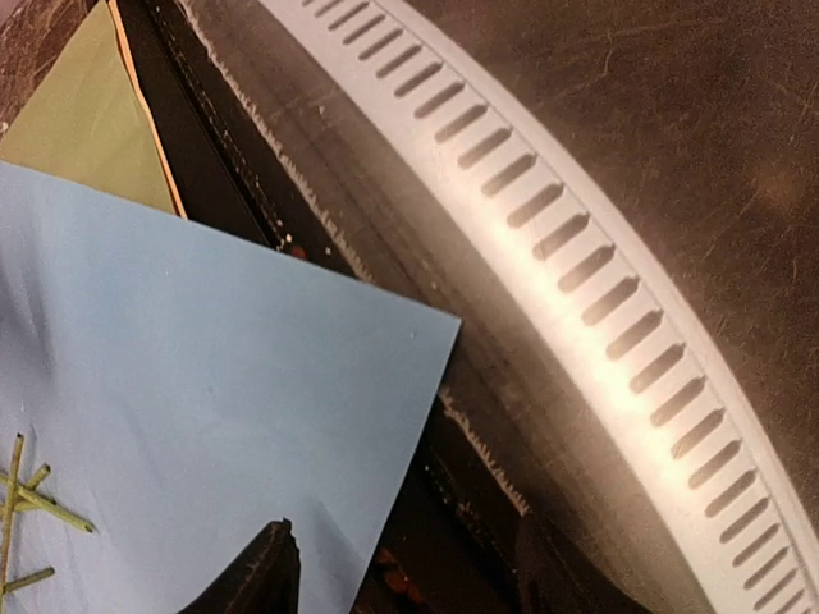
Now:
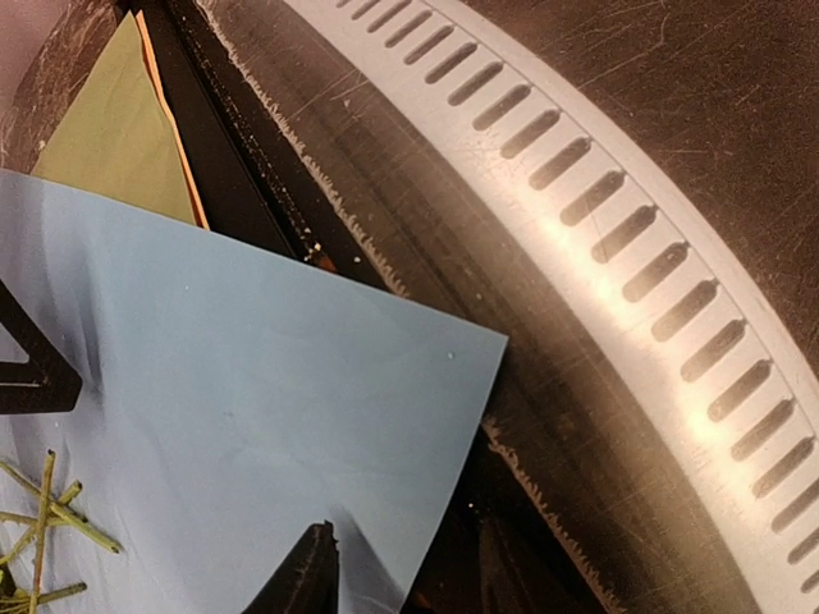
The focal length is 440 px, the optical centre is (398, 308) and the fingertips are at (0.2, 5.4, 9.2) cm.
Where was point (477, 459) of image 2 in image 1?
[434, 424]
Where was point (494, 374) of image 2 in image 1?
[449, 350]
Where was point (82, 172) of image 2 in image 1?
[50, 156]
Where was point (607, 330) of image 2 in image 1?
[543, 316]
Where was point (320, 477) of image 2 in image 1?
[292, 447]
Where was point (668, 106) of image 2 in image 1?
[605, 129]
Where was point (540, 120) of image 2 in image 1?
[494, 136]
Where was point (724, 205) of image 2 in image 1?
[648, 216]
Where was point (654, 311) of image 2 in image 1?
[584, 301]
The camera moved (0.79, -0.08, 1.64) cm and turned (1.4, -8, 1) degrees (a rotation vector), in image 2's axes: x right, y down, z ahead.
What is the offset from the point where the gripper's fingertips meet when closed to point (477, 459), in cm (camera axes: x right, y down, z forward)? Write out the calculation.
Match in image 1: (434, 424)
Lens distortion: too large to triangulate
Depth ≈ 9.5 cm
Right of the camera ≈ 1.8 cm
Down from the camera ≈ 3.4 cm
From the fingertips = (right, down, depth) − fingertips = (1.8, 3.4, 9.5) − (0.2, 5.4, 9.2) = (1.6, -2.0, 0.3) cm
Between the fingers? maybe
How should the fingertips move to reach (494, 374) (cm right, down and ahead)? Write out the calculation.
Match in image 1: (449, 350)
Lens distortion: too large to triangulate
Depth ≈ 9.5 cm
Right of the camera = (x − centre x) × depth ÷ focal length = (494 − 398) × 9.5 ÷ 440 = 2.1 cm
Down from the camera = (y − centre y) × depth ÷ focal length = (374 − 308) × 9.5 ÷ 440 = 1.4 cm
From the fingertips = (right, down, depth) − fingertips = (2.1, 1.4, 9.5) − (0.2, 5.4, 9.2) = (1.9, -4.0, 0.3) cm
Between the fingers? no
